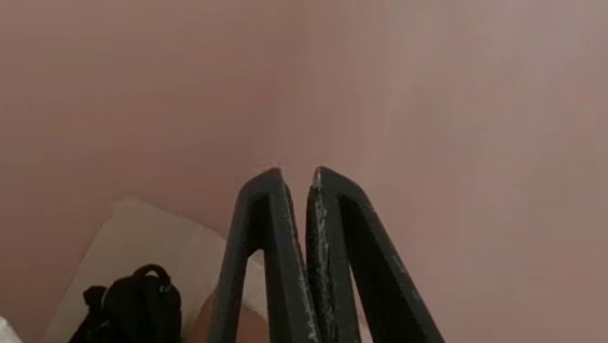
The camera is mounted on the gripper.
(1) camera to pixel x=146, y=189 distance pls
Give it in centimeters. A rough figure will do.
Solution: 250 cm
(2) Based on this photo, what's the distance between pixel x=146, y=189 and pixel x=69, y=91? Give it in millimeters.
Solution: 437 mm
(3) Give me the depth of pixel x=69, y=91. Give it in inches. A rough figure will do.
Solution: 93 in
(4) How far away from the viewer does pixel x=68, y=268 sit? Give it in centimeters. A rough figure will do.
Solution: 246 cm
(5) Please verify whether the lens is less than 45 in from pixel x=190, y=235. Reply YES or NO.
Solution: NO
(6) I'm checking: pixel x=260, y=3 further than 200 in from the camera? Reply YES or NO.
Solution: NO
